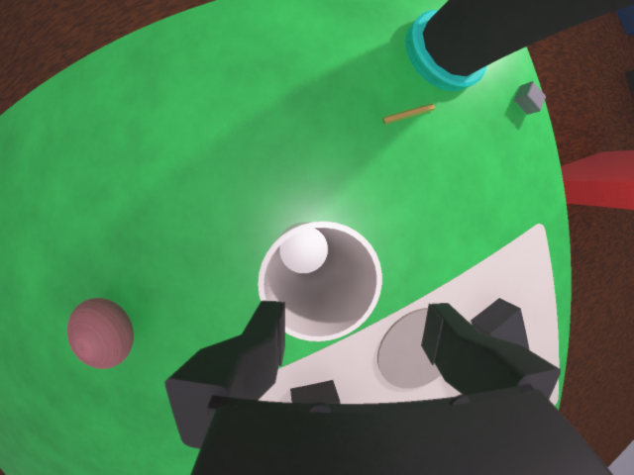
- distance from fingertips to the block at pixel (x=502, y=323) in m?
= 0.235
- If the gripper were to line up with the ball at pixel (x=100, y=332), would it shift left or right?
= left
- how far sideways is the spot at pixel (x=98, y=133) from the tool tip
(in m)
= left by 0.227
- Current distance from fingertips to the cup at pixel (x=321, y=279) in m?
= 0.124
- Is the target, the cube at pixel (x=530, y=98), left or right of where the fingers are?
= right
- Looking at this photo, what's the depth of the spot at pixel (x=501, y=71) in m?
= 0.280
- Where does the driver bit at pixel (x=408, y=114) sit relative to the end effector, in its frame, along all three axes in m?
= right by 0.068, up by 0.123 and forward by 0.165
- What's the distance from the claw tips to the spot at pixel (x=406, y=82) in m?
= 0.245
